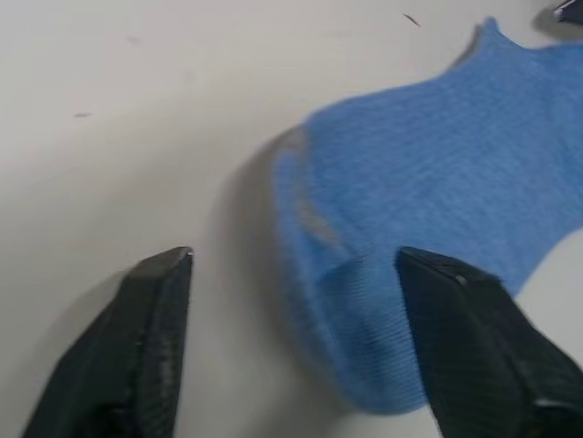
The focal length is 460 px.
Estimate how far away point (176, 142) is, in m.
0.116
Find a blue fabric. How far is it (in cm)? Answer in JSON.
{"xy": [481, 163], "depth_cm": 15.4}
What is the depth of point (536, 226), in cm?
15.8
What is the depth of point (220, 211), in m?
0.118
